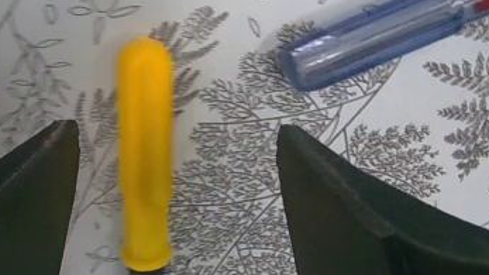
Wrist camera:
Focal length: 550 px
(1) Turning the photo upside down by flipping it top to bottom, on which side would the blue-and-red screwdriver at (369, 38) appear, left or right?
Solution: right
(2) Suppose a grasp at the current spot misses the blue-and-red screwdriver at (369, 38). Seen from the camera, which side of the empty grasp is the blue-and-red screwdriver at (369, 38) on, left or right?
Solution: right
